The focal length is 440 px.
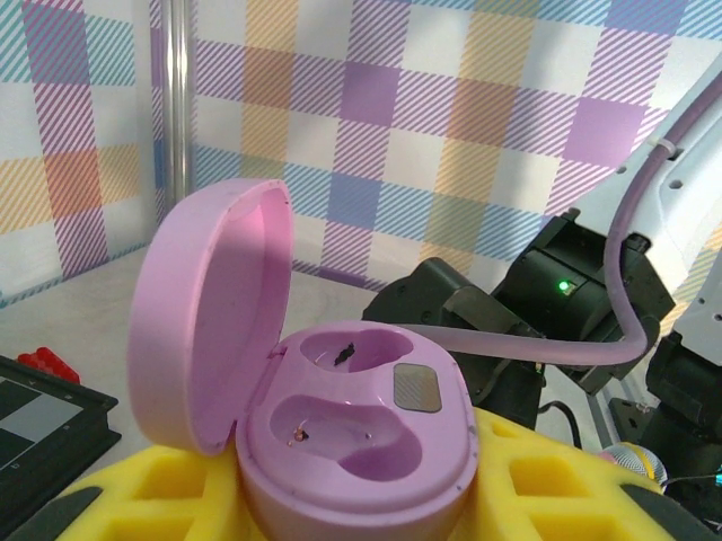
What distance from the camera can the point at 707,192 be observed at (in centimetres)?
23.4

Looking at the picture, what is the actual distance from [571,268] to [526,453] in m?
0.212

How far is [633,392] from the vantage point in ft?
1.856

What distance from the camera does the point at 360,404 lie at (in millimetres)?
74

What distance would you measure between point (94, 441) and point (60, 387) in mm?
57

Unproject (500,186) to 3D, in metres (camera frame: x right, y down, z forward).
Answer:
(0.230, -0.135, 0.696)

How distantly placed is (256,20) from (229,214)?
772mm

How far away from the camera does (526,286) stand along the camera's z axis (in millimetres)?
270

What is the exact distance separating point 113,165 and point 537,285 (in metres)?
0.674

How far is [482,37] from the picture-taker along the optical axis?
0.632 m

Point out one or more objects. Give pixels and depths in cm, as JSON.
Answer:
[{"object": "lilac charging case", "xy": [362, 438], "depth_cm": 7.3}]

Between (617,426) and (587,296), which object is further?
(617,426)

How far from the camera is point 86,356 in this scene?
47.7 cm

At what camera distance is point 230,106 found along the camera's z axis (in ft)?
2.526

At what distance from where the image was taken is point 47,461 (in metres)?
0.315

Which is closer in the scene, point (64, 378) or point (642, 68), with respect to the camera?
point (64, 378)

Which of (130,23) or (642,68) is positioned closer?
(642,68)

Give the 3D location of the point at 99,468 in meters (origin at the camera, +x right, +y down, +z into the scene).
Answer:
(-0.206, 0.159, 0.354)
